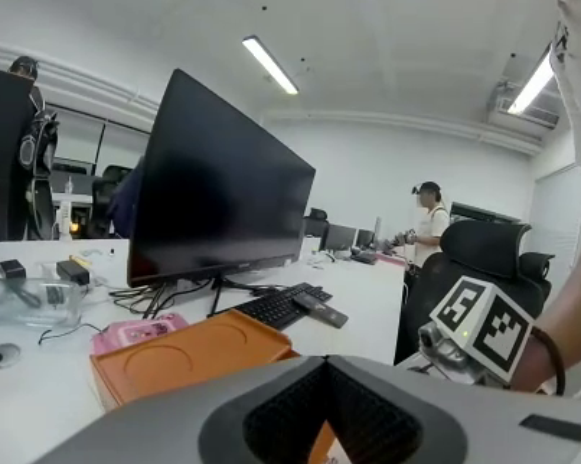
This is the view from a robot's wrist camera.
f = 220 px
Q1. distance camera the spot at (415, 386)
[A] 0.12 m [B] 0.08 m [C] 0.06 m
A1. [C]

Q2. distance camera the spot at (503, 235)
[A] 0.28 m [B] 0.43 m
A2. [B]

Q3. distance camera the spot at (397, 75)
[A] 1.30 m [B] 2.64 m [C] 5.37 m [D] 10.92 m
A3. [B]

